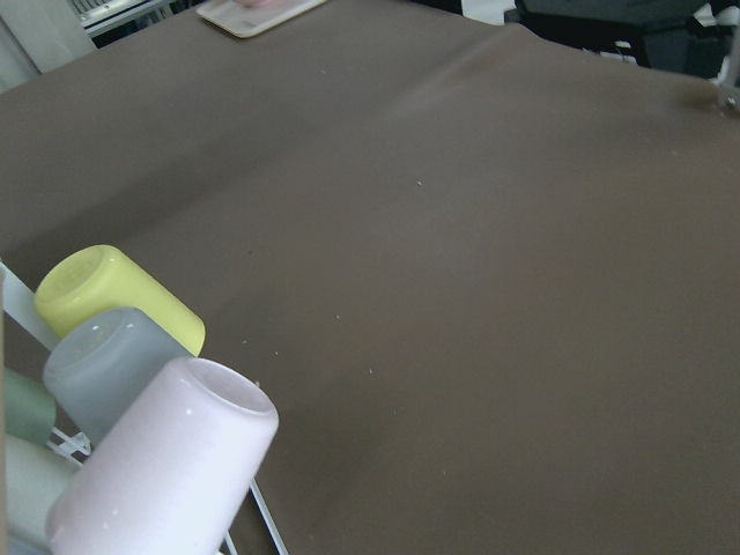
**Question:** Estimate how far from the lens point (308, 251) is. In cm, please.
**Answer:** Estimated at 53.3 centimetres.

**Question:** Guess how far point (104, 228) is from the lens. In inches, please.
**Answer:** About 26.1 inches from the camera.

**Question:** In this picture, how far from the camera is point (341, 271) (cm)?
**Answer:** Looks like 50.0 centimetres.

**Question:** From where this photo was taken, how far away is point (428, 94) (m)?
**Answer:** 0.691 metres from the camera.

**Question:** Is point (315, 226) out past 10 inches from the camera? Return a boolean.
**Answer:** true

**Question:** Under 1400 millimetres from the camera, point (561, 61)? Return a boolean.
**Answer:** true

